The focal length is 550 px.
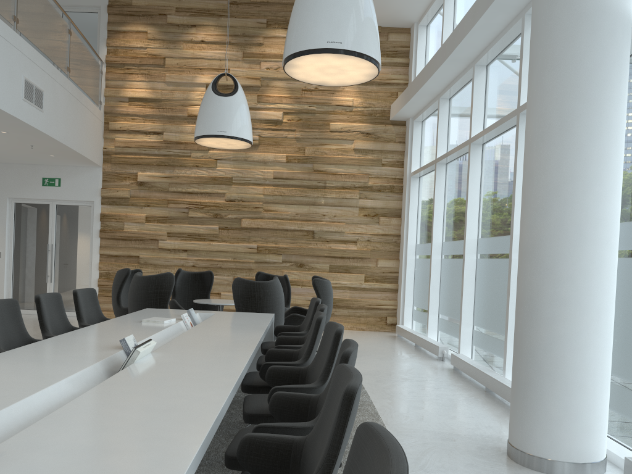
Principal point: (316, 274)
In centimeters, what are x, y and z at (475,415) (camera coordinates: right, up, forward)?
(151, -132, 517)

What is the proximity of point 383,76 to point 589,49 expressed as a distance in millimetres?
7786

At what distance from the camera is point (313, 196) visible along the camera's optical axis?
1109 cm

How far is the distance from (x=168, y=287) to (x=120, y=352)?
3447 mm

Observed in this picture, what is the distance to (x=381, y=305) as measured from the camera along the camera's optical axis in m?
11.1

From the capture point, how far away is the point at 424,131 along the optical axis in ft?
34.7

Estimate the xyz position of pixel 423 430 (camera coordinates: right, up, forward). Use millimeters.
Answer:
(908, -1312, 4615)

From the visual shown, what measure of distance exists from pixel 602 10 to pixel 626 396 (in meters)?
2.78

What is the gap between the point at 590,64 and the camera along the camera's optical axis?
364 centimetres

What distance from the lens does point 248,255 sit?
11.2 m

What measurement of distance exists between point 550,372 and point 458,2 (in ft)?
24.1

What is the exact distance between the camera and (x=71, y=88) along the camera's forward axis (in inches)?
360

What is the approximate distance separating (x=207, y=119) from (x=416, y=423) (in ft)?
17.4

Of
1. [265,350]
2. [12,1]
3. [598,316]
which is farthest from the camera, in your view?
[12,1]

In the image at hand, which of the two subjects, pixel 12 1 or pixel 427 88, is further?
pixel 427 88

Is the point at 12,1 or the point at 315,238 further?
the point at 315,238

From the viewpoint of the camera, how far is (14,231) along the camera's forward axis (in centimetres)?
1137

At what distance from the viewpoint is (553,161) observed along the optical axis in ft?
12.3

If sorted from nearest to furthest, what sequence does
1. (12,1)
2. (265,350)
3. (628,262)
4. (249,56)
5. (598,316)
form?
(598,316) → (628,262) → (265,350) → (12,1) → (249,56)

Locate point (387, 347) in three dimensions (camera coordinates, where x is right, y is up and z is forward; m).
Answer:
(1.19, -1.21, 9.07)

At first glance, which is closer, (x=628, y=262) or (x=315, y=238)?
(x=628, y=262)

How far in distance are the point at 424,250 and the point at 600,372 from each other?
659cm

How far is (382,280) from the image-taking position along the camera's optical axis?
11.2m
